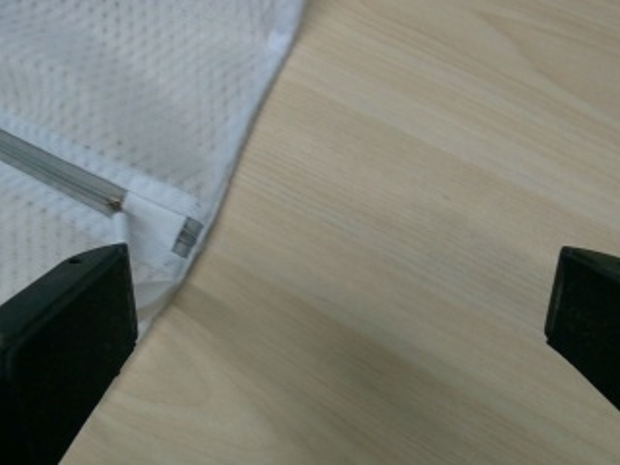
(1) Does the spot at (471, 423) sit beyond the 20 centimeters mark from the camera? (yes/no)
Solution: No.
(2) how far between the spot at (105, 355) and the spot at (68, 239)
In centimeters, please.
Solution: 11.1 centimeters.
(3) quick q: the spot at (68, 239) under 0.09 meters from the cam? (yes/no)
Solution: No.
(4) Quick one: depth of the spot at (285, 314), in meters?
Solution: 0.160 meters.
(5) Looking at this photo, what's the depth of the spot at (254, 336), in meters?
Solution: 0.159 meters.
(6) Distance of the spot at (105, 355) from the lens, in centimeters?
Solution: 7.8 centimeters.
